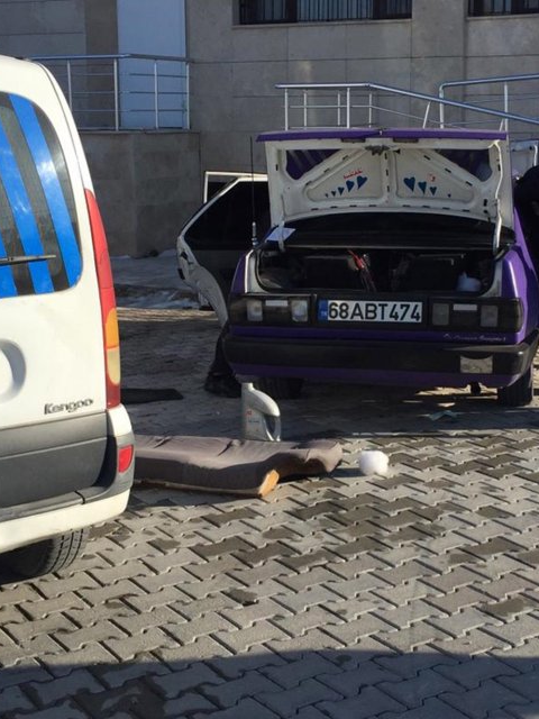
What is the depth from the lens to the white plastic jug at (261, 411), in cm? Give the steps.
Edge pixels: (251, 382), (254, 440)
True size parallel to the image plane ≈ 31.4 cm
Apparent size = √((254 - 251)² + (440 - 382)²) = 58 px
Focal length ≈ 1220 px
Depth = focal length · true size / apparent size = 1220 · 31.4 / 58 = 660.5 cm
